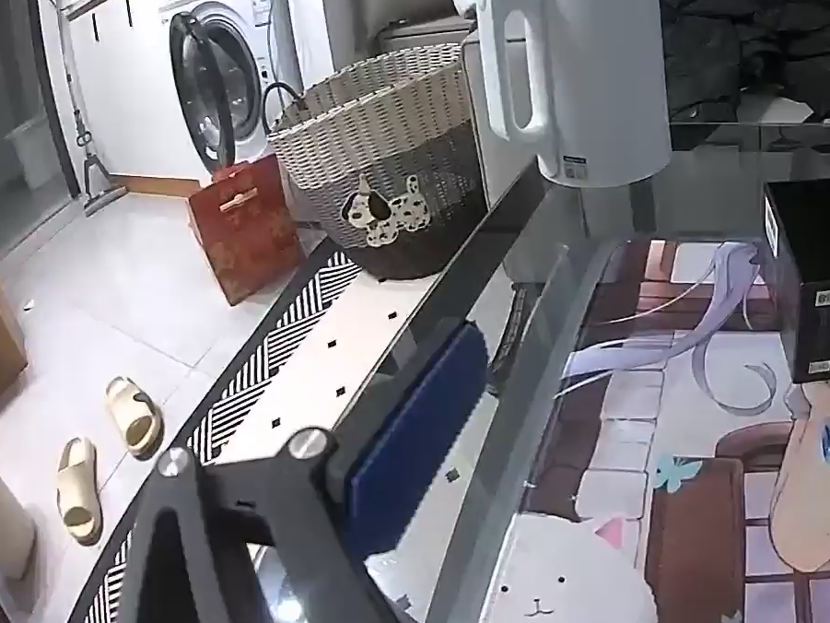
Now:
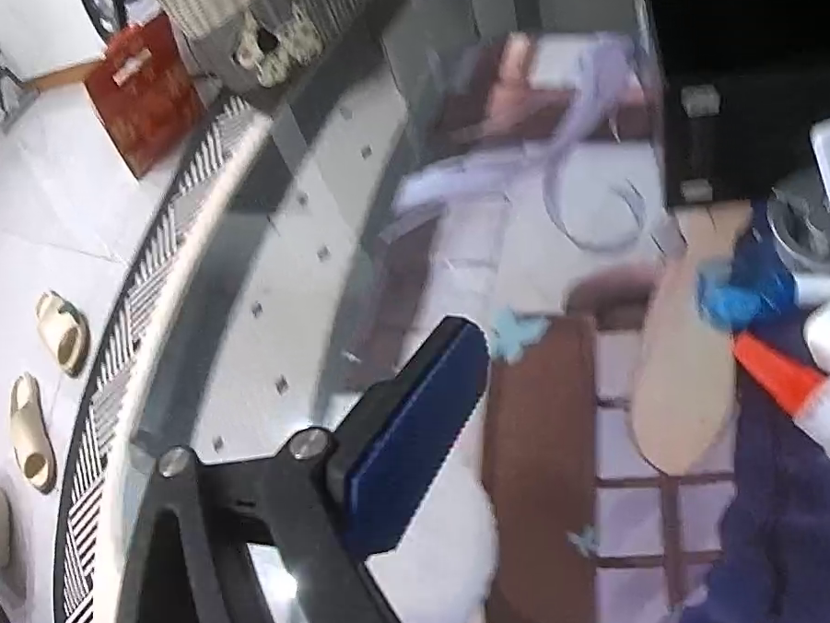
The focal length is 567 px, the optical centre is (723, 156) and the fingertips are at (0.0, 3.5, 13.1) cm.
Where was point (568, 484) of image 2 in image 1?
[722, 581]
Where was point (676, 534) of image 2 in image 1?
[807, 615]
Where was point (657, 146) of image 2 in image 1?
[788, 334]
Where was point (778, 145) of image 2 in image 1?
out of view
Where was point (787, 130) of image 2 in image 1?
out of view
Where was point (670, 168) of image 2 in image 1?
[800, 351]
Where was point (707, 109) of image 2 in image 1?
out of view
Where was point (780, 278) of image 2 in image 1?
out of view
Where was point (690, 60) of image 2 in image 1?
[819, 267]
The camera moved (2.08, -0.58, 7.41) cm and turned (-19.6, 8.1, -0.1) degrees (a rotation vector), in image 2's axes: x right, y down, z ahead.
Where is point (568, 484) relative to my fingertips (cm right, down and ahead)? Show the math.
Same point in image 1: (722, 581)
Lens distortion: too large to triangulate
Estimated depth ≈ 16.4 cm
Right of the camera ≈ -5.2 cm
Down from the camera ≈ 11.1 cm
Offset = (right, down, depth) − fingertips = (-5.2, 11.1, 16.4) − (0.0, 3.5, 13.1) = (-5.2, 7.6, 3.3) cm
If I closed now, would that point be between the fingertips? no
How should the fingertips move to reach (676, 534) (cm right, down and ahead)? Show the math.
Same point in image 1: (807, 615)
Lens distortion: too large to triangulate
Estimated depth ≈ 15.5 cm
Right of the camera ≈ -1.5 cm
Down from the camera ≈ 12.4 cm
Offset = (right, down, depth) − fingertips = (-1.5, 12.4, 15.5) − (0.0, 3.5, 13.1) = (-1.5, 8.9, 2.4) cm
If I closed now, would that point be between the fingertips? no
